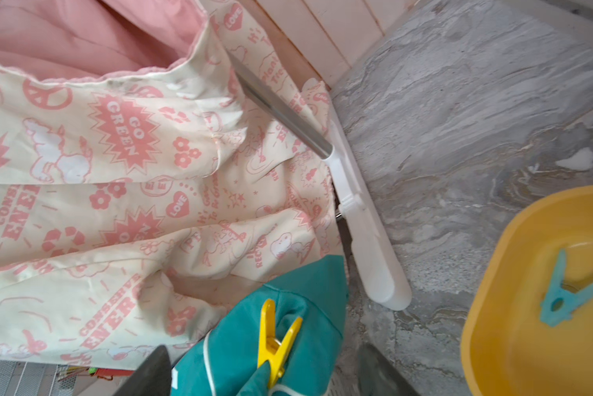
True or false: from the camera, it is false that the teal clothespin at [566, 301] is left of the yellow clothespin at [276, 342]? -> True
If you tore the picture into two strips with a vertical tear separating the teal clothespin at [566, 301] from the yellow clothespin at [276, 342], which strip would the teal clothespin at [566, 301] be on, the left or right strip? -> Right
